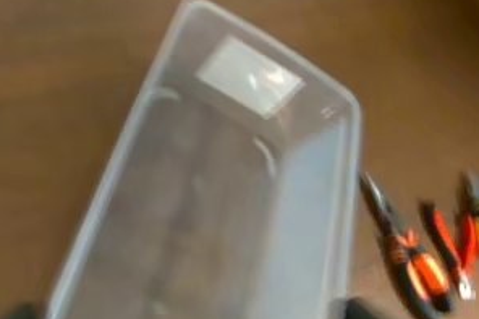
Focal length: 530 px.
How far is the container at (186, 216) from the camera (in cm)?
41.7
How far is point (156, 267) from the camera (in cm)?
41.8
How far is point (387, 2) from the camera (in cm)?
77.7
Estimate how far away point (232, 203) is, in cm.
48.0
